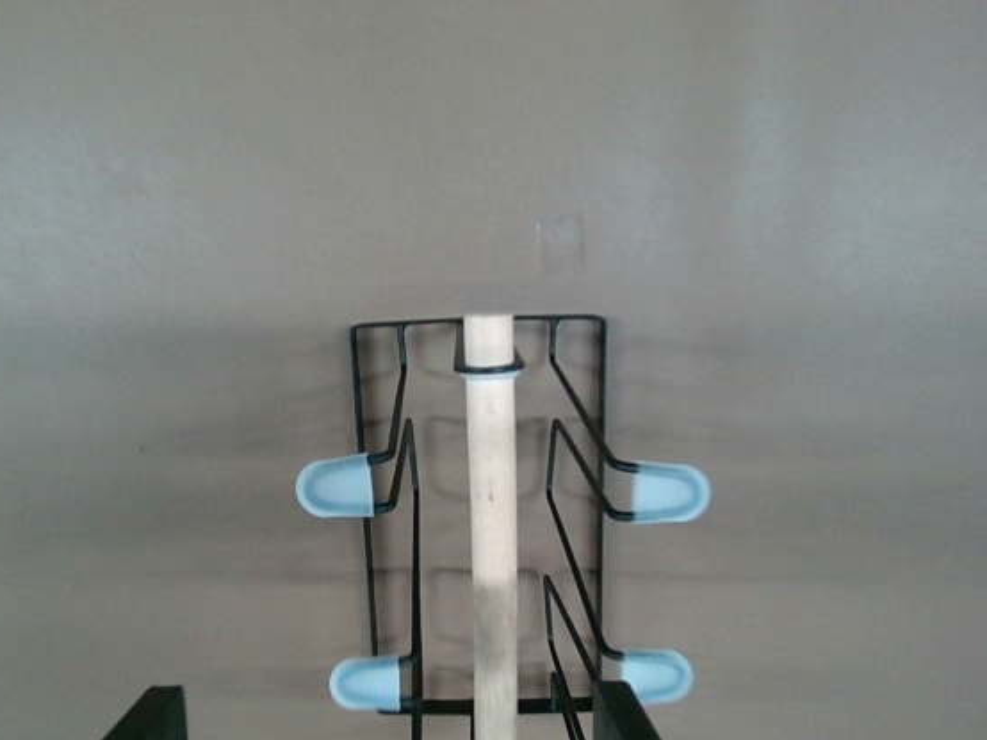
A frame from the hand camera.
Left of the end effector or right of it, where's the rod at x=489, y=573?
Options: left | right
right

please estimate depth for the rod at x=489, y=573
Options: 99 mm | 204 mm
204 mm

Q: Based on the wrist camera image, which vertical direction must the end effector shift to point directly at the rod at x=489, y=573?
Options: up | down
up

